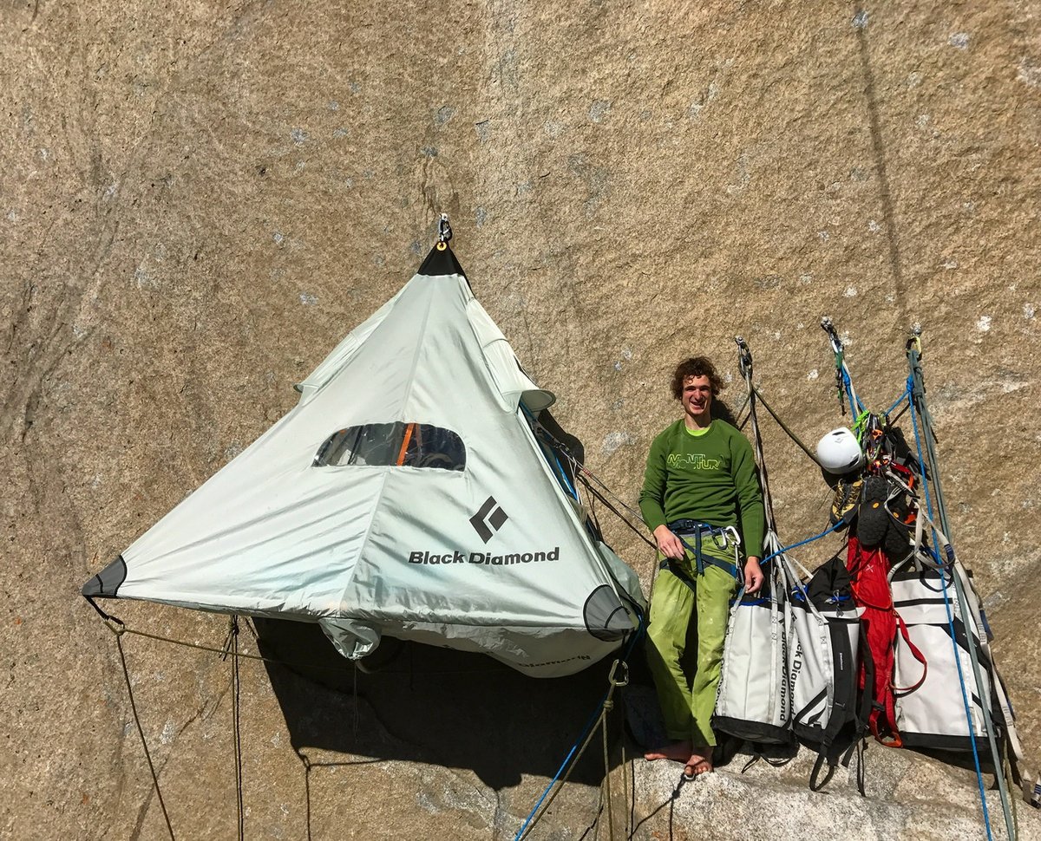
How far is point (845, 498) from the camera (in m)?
3.857
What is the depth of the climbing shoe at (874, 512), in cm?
365.8
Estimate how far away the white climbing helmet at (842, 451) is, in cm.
379.3
